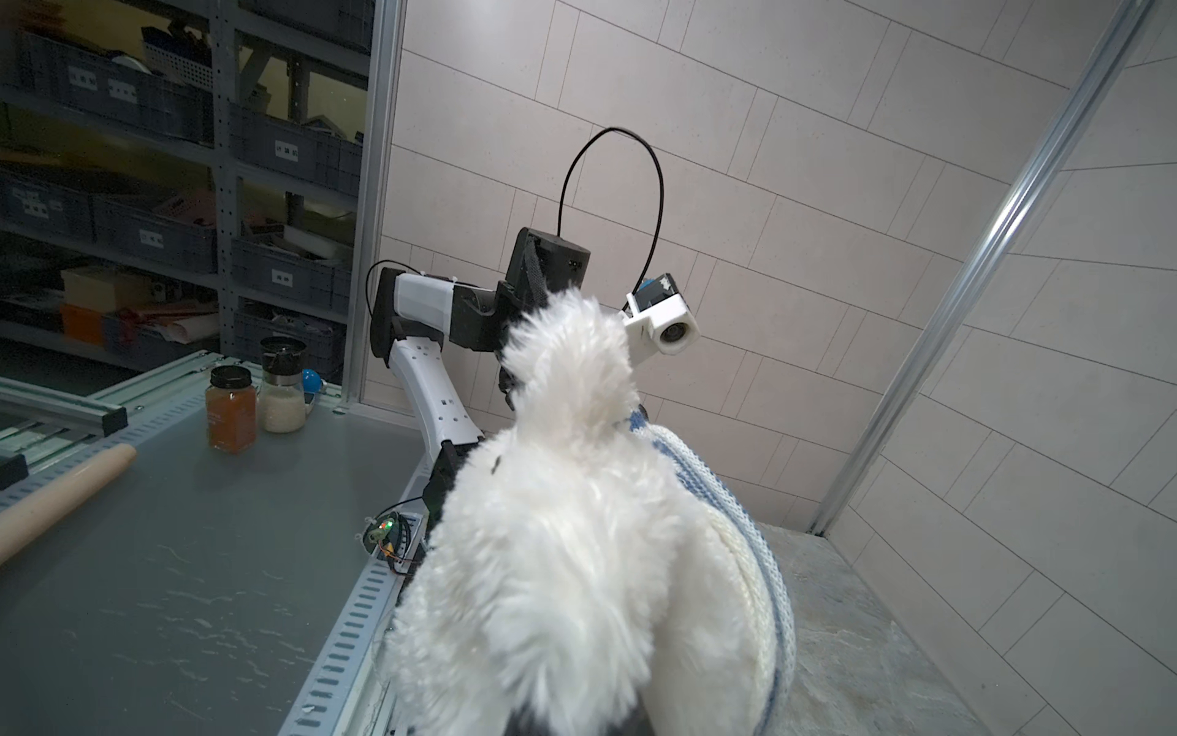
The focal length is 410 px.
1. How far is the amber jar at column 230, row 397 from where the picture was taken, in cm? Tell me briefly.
The range from the camera to the amber jar at column 230, row 397 is 54.9 cm.
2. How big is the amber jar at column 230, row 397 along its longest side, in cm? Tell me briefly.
End to end, the amber jar at column 230, row 397 spans about 11.3 cm.
